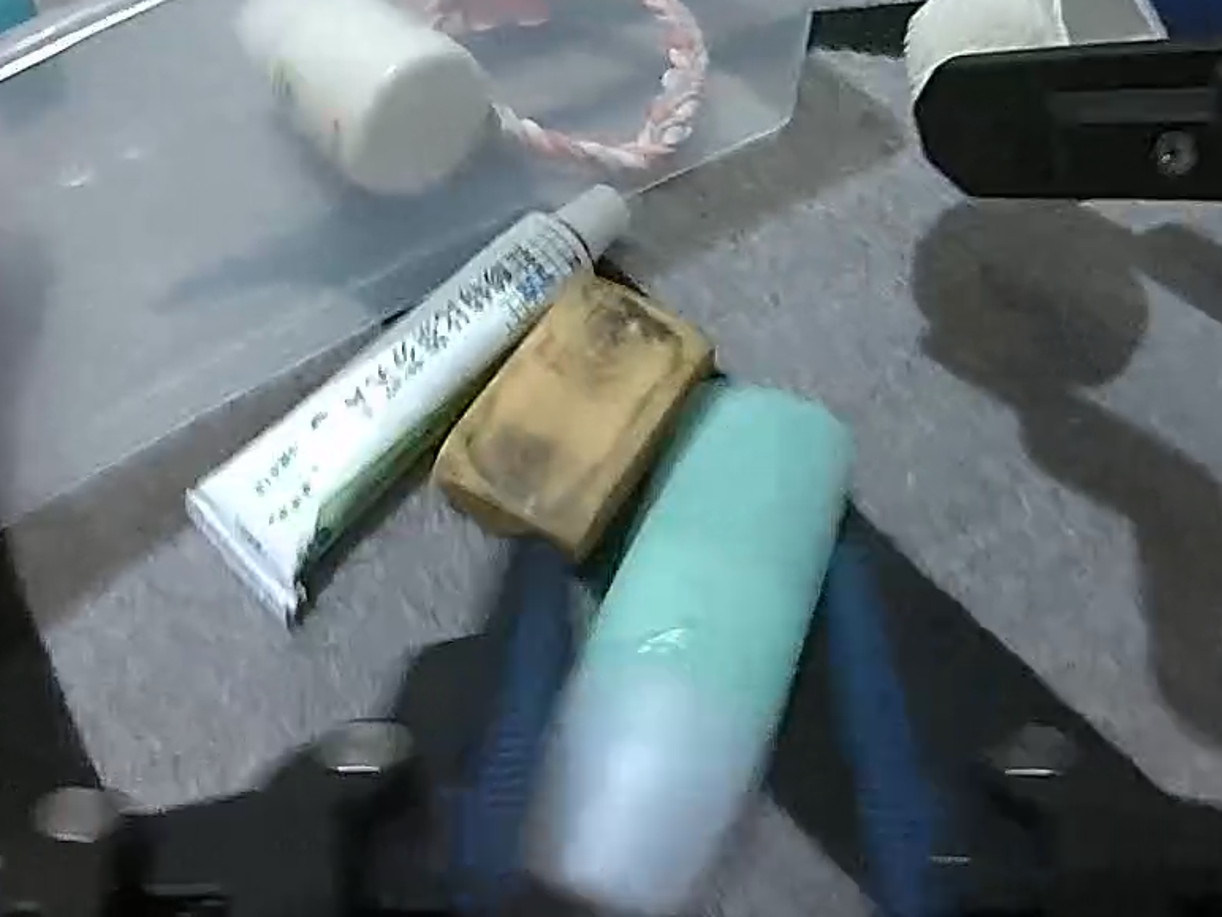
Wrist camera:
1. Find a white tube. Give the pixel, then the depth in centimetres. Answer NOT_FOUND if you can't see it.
(402,388), 13 centimeters
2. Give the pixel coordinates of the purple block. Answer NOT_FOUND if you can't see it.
NOT_FOUND
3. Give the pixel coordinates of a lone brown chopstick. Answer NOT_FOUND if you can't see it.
NOT_FOUND
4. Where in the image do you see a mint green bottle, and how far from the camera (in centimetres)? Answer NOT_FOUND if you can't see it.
(705,613), 11 centimeters
